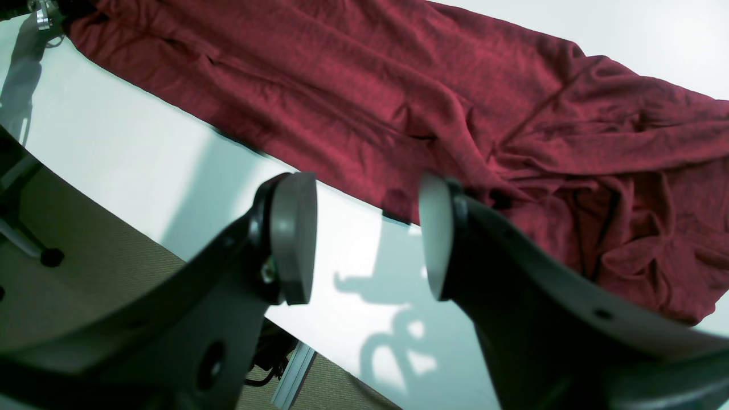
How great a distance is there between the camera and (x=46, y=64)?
32.9 cm

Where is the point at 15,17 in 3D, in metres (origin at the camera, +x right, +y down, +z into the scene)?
(-0.400, -0.215, 0.346)

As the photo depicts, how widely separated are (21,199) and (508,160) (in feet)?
6.30

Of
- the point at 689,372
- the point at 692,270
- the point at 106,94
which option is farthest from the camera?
the point at 106,94

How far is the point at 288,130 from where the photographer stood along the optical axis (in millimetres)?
272

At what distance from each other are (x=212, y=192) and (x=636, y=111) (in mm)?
346

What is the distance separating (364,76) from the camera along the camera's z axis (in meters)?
0.26

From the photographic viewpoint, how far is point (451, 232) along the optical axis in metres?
0.08

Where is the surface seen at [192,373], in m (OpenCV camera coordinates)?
(-0.033, 0.032, 0.060)

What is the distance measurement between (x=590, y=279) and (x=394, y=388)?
165 millimetres

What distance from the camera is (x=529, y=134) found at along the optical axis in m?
0.24

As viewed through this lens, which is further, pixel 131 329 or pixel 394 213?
pixel 394 213

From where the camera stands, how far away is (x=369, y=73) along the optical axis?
0.864 ft

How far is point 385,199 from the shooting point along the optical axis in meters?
0.26

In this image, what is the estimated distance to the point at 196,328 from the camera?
0.06 m

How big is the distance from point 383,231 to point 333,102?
0.12 meters

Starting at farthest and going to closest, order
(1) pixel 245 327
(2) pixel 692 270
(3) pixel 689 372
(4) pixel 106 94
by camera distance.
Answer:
(4) pixel 106 94 → (2) pixel 692 270 → (1) pixel 245 327 → (3) pixel 689 372

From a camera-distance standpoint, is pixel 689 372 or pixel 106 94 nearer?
pixel 689 372

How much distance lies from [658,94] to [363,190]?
0.753ft

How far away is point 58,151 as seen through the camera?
31.2 cm

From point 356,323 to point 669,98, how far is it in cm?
28.8

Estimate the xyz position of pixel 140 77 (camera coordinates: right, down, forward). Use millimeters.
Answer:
(-222, -126, 306)
